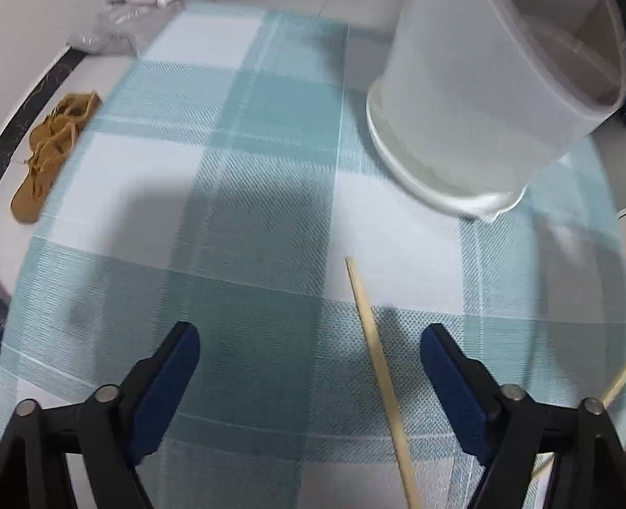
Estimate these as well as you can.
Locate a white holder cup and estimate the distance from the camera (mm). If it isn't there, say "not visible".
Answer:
495,79, 85 millimeters
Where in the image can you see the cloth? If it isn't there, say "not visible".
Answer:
352,392
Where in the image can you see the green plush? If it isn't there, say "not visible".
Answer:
not visible
